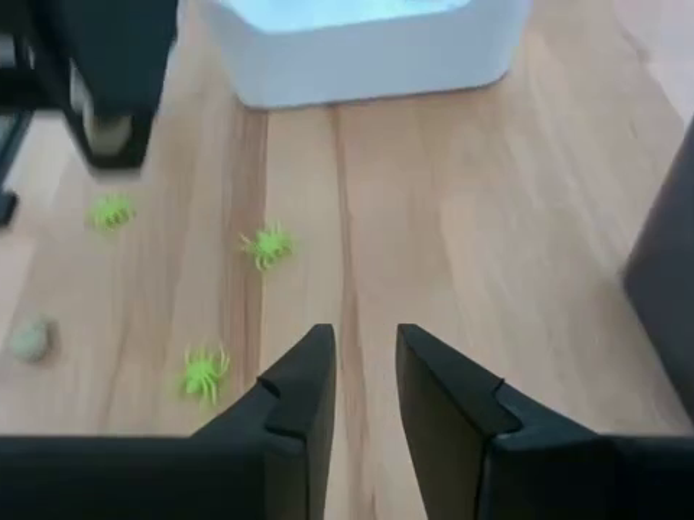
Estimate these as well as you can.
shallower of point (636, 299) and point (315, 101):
Point (636, 299).
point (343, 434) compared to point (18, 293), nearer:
Point (343, 434).
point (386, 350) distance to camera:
21 cm.
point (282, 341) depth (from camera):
22 cm.
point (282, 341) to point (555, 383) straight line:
12 cm.
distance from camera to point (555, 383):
20 cm.
